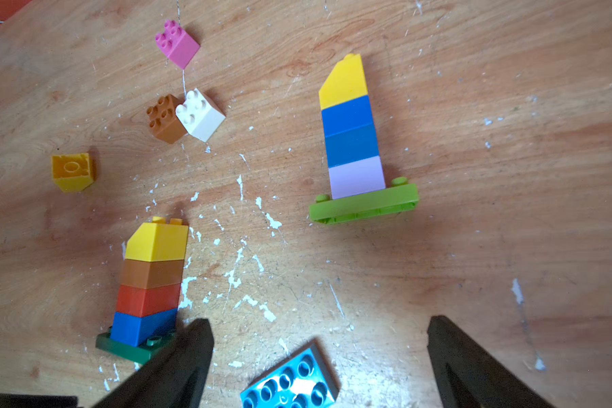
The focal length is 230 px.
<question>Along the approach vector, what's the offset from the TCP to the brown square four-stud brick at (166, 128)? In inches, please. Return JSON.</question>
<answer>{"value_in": 6.5}</answer>
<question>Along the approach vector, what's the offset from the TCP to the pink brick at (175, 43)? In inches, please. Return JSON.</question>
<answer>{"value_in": 8.6}</answer>
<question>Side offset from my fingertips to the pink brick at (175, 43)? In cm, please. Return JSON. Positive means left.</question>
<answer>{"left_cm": 15.3}</answer>
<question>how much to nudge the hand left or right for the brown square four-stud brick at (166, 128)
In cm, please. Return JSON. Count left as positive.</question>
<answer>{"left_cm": 15.1}</answer>
